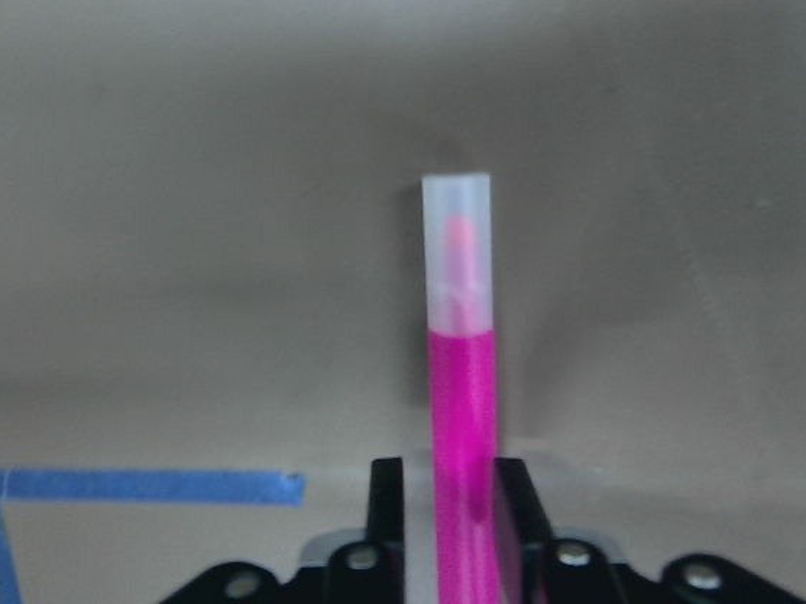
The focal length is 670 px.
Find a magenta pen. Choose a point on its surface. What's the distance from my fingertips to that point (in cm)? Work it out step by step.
Where the fingertips would meet: pixel (446, 499), depth ≈ 16.0 cm
Magenta pen: pixel (456, 199), depth ≈ 15.3 cm
Forward = object depth - fingertip depth = 15.3 - 16.0 = -0.7 cm
Right of the fingertips ≈ 0.2 cm
Down from the fingertips ≈ -7.1 cm
Straight-line distance = √(forward² + right² + down²) = √((-0.7)² + 0.2² + (-7.1)²) = 7.1 cm
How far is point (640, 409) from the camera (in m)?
0.161
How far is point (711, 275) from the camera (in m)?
0.152
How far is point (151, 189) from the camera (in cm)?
17.4
